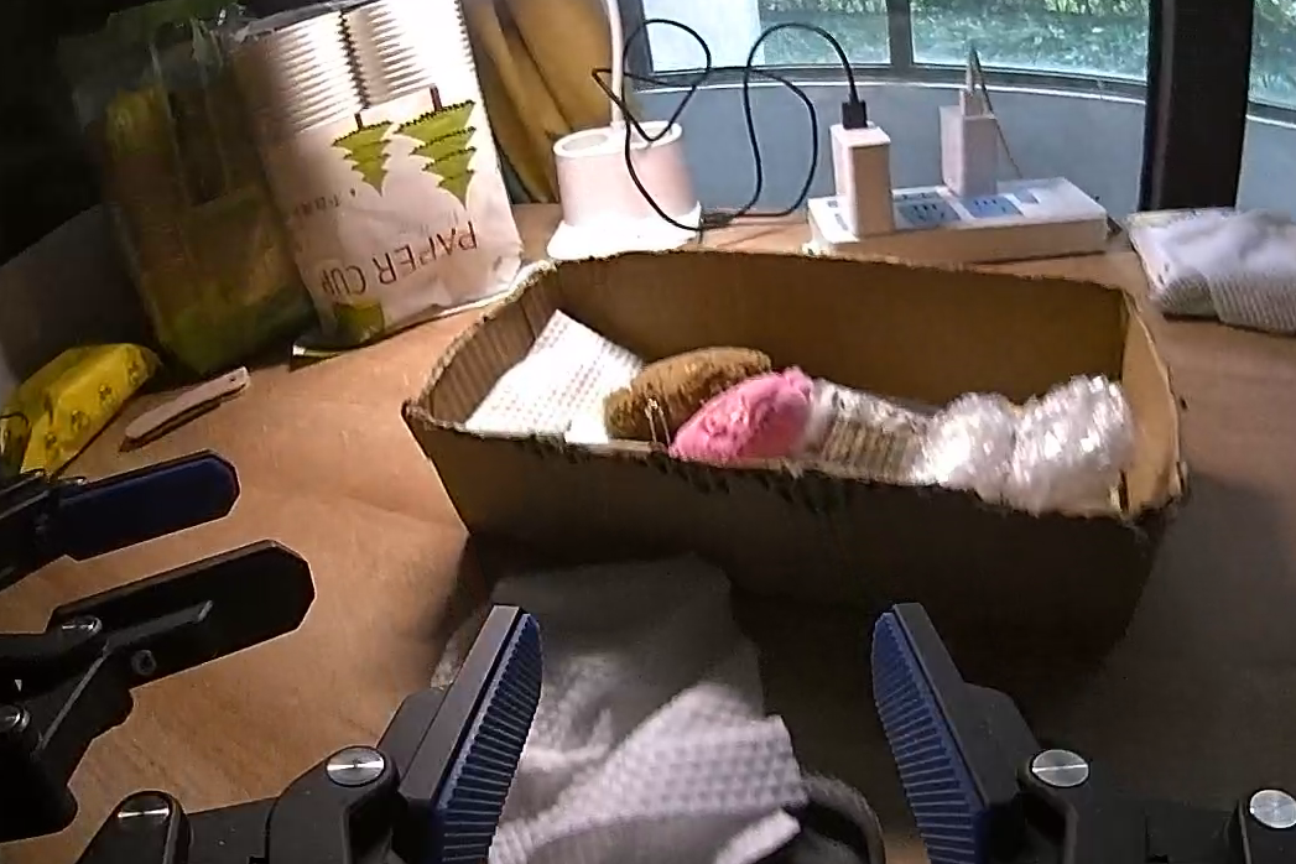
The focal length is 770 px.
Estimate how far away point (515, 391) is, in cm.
31.7
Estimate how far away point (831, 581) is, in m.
0.239
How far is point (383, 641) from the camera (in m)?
0.264
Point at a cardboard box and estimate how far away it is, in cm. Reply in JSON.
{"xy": [885, 328], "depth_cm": 31.4}
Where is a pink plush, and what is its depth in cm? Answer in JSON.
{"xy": [754, 417], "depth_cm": 24.9}
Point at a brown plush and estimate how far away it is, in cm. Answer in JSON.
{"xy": [671, 389], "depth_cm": 29.0}
